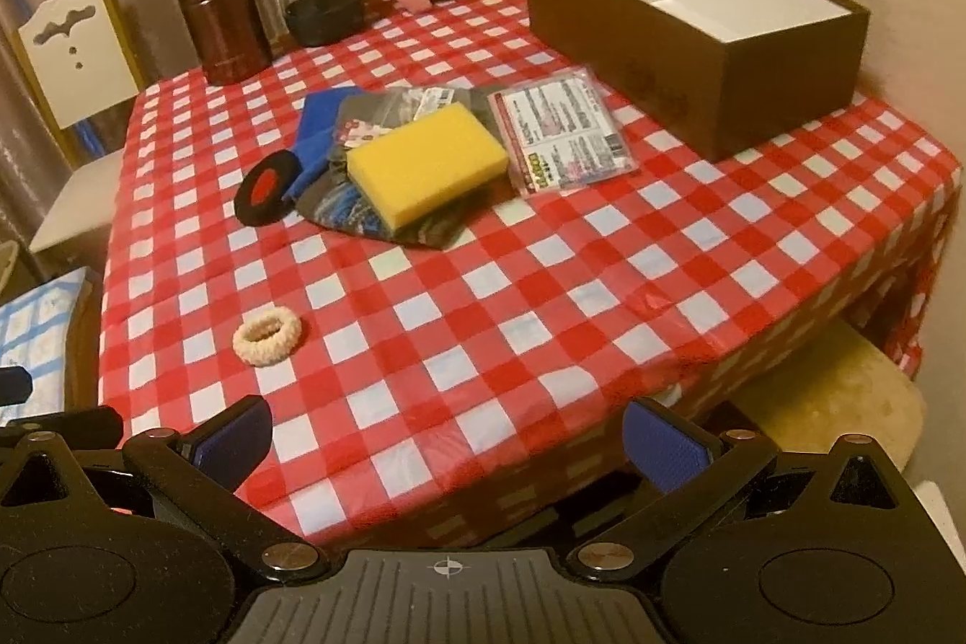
The brown box near <734, 50>: which way does the blue cloth near <322, 106> have to move to get there, right or left? -> right
If you use the yellow sponge as a reference, is the brown box near <734, 50> on the left or the right in the photo? -> right
The blue cloth near <322, 106> is fixed. To meet it, should the brown box near <734, 50> go farther from the camera or closer to the camera? Reply with one of those two words. -> farther
